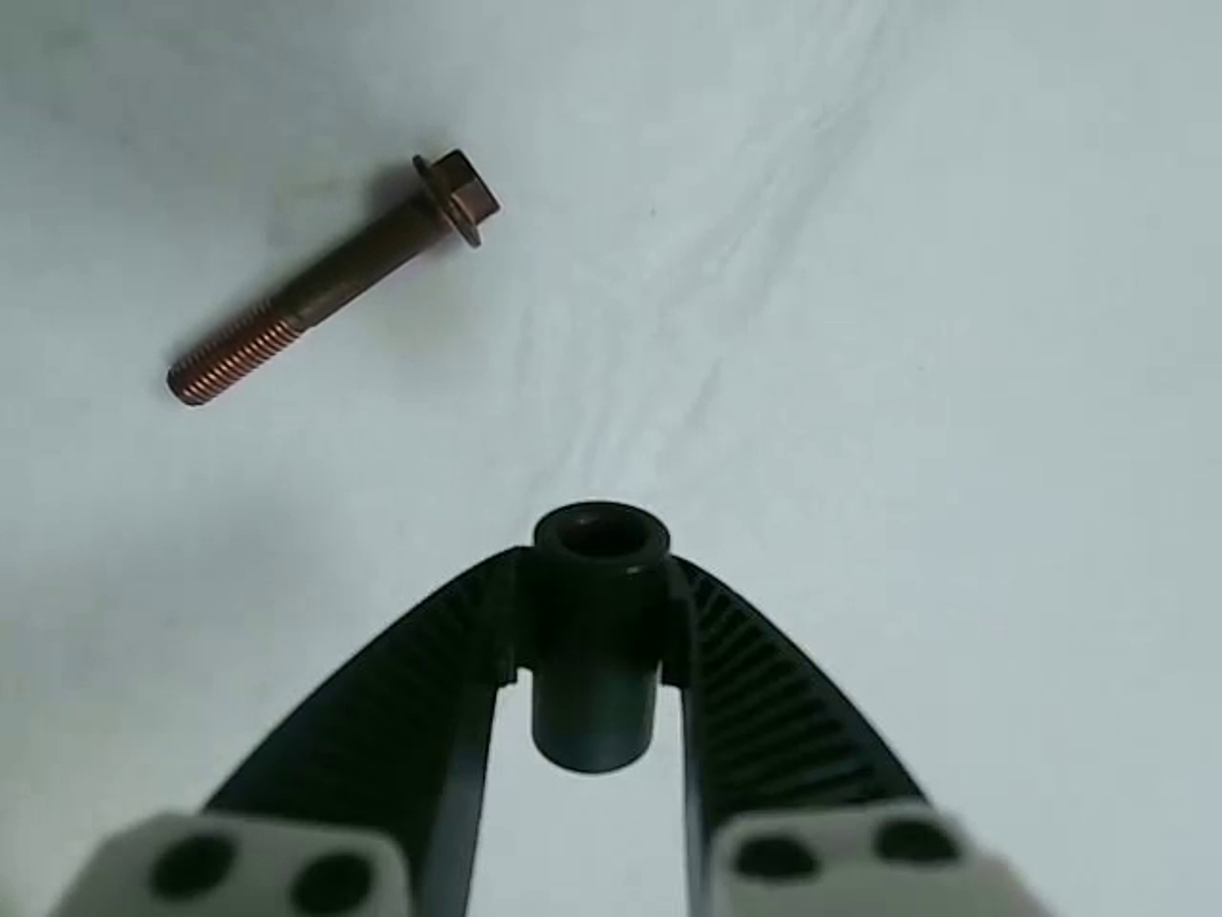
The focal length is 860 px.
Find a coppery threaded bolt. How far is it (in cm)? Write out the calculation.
Location: (455, 201)
Edges: (224, 391), (478, 174)
Apparent size = sqrt((478 - 224)^2 + (391 - 174)^2) = 334 px
Real size ≈ 6.7 cm
Depth = focal length * real size / apparent size = 860 * 6.7 / 334 = 17.3 cm
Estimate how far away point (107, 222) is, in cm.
16.1
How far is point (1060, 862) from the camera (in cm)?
24.4
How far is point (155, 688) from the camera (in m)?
0.18
